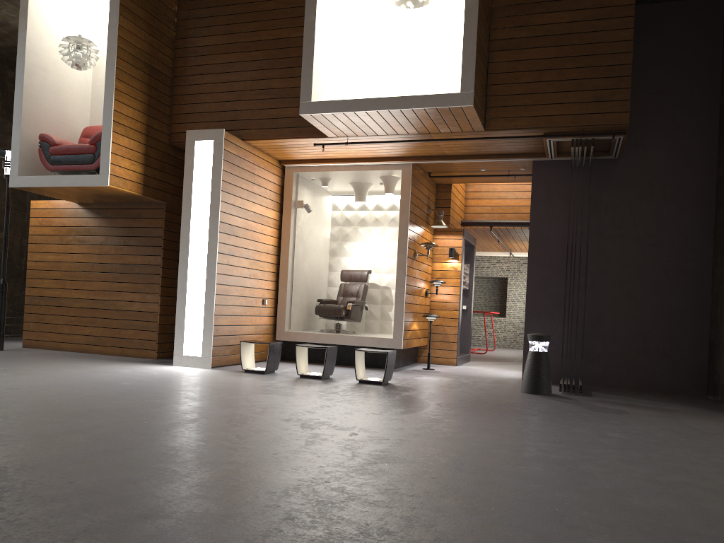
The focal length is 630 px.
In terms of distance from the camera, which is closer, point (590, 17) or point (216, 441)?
point (216, 441)

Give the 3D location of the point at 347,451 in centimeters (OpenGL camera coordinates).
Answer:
(-9, -89, -374)

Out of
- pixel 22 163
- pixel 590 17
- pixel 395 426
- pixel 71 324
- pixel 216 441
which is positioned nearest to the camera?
pixel 216 441

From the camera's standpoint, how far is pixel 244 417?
4.69m

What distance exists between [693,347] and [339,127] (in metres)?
5.25

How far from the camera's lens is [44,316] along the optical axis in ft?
31.2

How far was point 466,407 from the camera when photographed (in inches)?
229

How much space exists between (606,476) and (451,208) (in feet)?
25.2

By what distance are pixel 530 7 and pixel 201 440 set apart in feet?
20.6

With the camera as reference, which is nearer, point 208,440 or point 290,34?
point 208,440

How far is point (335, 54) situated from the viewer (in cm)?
780

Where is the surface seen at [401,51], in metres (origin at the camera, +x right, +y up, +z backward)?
(0.54, 3.46, -8.64)

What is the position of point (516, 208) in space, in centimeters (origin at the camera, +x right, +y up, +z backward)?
(287, 174, -1162)

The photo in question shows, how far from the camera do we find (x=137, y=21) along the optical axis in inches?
320

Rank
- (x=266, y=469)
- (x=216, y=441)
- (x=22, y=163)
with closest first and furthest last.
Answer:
(x=266, y=469) → (x=216, y=441) → (x=22, y=163)

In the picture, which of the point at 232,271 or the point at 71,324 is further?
the point at 71,324

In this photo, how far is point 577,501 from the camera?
295cm

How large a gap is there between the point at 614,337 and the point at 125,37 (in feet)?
24.2

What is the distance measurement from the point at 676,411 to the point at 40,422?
18.7 ft

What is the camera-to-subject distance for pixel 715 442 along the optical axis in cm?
470

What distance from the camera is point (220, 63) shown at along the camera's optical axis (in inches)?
340

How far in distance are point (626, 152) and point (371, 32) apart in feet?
12.6

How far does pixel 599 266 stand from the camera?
8335 millimetres
